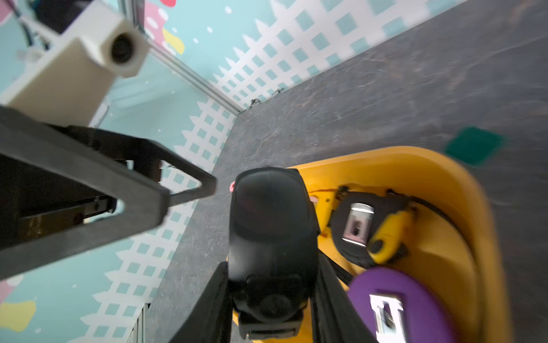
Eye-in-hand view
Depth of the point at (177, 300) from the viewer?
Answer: Approximately 19.2 inches
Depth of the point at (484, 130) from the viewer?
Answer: Approximately 6.5 inches
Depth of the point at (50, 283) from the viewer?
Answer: Approximately 21.2 inches
